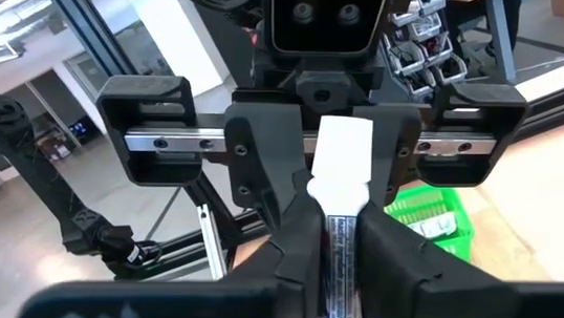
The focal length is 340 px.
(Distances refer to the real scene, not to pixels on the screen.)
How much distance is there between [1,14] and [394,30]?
443.9 centimetres

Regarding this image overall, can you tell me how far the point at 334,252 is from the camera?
0.301 feet

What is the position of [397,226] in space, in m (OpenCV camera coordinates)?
(0.028, 0.016, 0.082)

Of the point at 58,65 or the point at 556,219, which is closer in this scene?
the point at 556,219

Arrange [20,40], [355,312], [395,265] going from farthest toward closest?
[20,40]
[355,312]
[395,265]

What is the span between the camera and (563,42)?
2463 millimetres

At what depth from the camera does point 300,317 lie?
2.01 inches

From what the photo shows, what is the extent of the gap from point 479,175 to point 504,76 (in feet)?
8.643

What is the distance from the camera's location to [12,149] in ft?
1.931

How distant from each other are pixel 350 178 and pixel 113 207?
13.380 feet

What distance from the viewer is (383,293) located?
7.4 centimetres

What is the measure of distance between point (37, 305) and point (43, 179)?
698 mm

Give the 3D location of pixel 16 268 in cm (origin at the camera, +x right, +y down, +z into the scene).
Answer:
(-271.8, 111.7, 362.1)

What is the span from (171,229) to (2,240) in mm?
3292

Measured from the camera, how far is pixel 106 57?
1.600ft

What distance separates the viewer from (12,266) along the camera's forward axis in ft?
12.126

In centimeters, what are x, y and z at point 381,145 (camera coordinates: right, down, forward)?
(4.0, -0.5, 13.5)

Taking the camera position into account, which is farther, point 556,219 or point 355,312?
point 556,219

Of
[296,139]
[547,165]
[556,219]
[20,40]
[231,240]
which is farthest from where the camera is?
[20,40]

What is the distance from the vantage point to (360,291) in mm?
92

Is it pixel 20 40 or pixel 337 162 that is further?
pixel 20 40

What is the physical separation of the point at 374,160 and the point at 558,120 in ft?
1.815

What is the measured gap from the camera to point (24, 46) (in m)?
4.314
